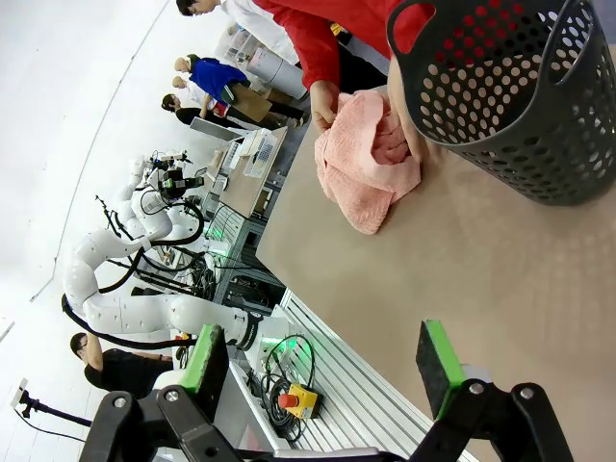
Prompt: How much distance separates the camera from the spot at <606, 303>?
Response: Its depth is about 270 mm.

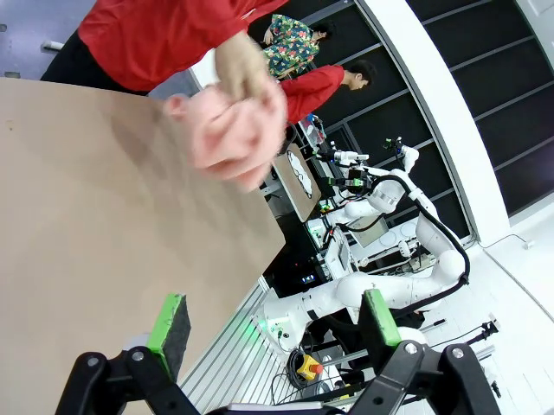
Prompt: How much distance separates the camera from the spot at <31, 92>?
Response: Its depth is about 394 mm.

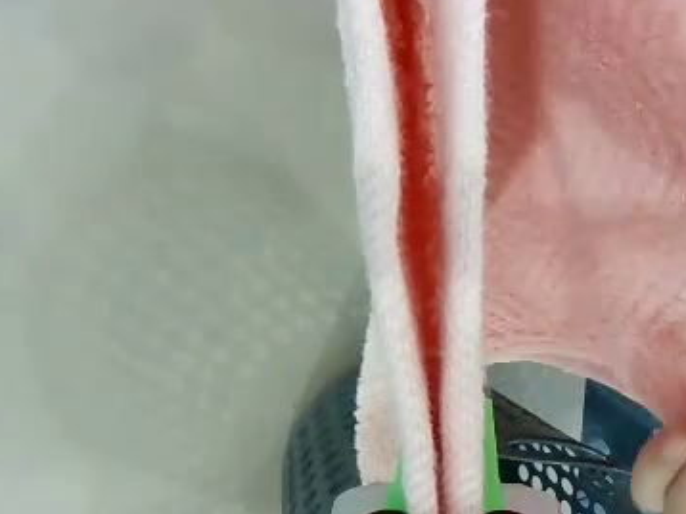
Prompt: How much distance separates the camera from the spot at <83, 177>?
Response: Its depth is about 480 mm.

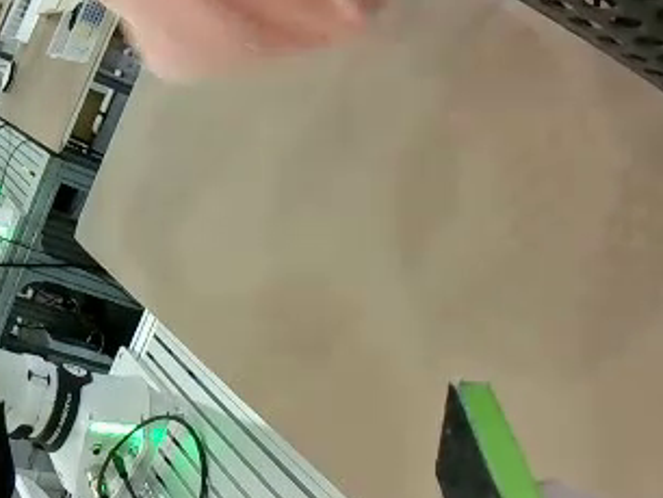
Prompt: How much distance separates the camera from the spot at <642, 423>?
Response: Its depth is about 413 mm.

